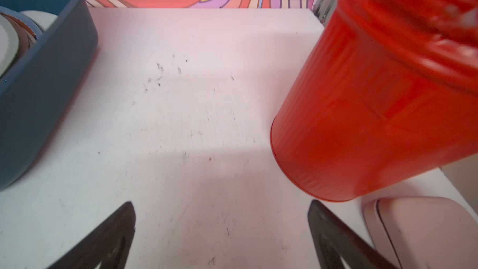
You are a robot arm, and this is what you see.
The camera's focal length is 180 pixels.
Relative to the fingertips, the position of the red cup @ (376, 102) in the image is higher.
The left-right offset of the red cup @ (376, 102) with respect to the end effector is 7.4 cm to the right.
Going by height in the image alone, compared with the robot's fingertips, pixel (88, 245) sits lower.
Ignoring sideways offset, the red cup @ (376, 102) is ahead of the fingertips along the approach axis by 1.7 cm.
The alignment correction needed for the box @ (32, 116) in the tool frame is 16.1 cm to the left and 1.7 cm up.
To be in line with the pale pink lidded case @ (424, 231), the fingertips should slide 15.1 cm to the right.
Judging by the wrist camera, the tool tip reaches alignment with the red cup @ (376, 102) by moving up.
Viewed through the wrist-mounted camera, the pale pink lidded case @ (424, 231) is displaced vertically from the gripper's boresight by 5.0 cm down.
